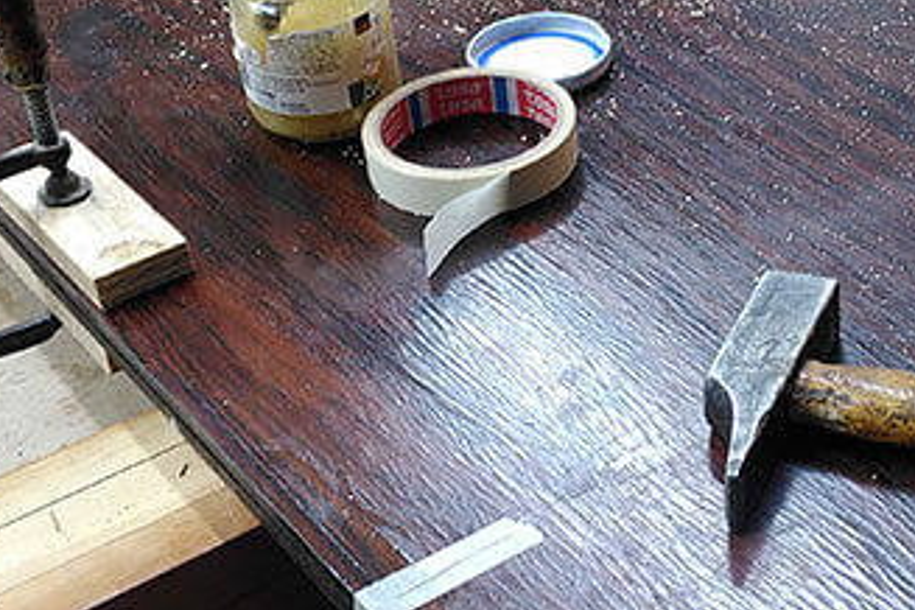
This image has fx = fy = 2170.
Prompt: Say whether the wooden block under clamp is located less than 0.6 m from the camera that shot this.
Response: No.

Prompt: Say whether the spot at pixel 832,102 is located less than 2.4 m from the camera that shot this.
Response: Yes.

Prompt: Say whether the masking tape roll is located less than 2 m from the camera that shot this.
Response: Yes.

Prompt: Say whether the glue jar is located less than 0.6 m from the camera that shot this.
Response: No.

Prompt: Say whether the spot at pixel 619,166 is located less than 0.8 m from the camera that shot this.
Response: No.

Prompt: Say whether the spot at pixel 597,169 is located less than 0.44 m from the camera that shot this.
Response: No.

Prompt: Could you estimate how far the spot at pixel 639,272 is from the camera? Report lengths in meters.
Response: 0.910

